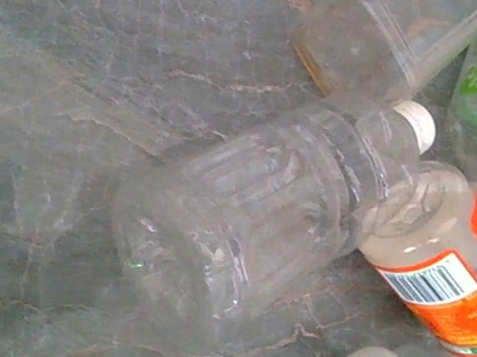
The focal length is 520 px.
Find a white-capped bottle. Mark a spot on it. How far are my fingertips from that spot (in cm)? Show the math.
Where the fingertips would meet: pixel (233, 337), depth ≈ 9.4 cm
White-capped bottle: pixel (216, 229), depth ≈ 15.7 cm
Forward = object depth − fingertip depth = 15.7 − 9.4 = 6.3 cm
Right of the fingertips ≈ -0.4 cm
Down from the fingertips ≈ -0.9 cm
Total distance = √(forward² + right² + down²) = √(6.3² + (-0.4)² + (-0.9)²) = 6.4 cm
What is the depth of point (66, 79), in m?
0.212
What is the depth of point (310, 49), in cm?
25.5
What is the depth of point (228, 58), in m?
0.246
